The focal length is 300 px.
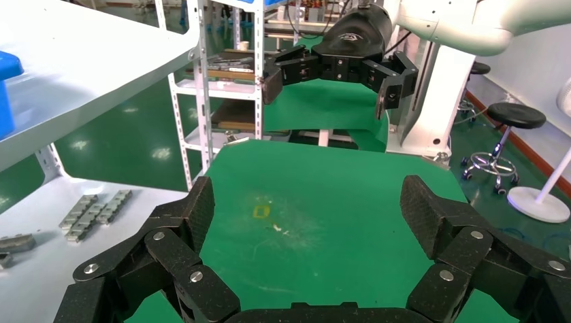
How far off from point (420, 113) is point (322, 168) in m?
1.313

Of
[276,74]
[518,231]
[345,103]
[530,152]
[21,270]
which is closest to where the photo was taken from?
[276,74]

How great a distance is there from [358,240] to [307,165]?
0.244 metres

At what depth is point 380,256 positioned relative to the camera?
1.651ft

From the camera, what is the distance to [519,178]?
2232 mm

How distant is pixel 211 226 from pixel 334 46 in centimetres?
38.1

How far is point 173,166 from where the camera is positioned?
208.0 centimetres

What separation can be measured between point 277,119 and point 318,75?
1.060 m

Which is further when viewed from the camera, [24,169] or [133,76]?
[24,169]

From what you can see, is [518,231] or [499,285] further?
[518,231]

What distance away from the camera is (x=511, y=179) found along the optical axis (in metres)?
2.214

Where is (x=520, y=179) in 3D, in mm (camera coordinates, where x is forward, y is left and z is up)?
(2222, -1783, -139)

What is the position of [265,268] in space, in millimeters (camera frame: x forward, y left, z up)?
(471, 32, -171)

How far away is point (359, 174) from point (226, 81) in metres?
1.058

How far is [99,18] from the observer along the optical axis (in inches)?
19.18

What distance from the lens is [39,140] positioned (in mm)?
268

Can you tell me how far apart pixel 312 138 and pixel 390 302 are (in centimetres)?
195.9

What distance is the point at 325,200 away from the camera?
2.021 ft

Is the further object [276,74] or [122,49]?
[122,49]

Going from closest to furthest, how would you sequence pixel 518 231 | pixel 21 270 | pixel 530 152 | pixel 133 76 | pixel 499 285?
pixel 499 285 → pixel 133 76 → pixel 21 270 → pixel 518 231 → pixel 530 152

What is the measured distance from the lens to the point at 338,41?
312mm

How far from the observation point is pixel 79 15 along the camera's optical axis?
474mm

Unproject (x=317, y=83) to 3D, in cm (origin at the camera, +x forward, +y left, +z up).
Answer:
(127.9, -13.8, 33.7)
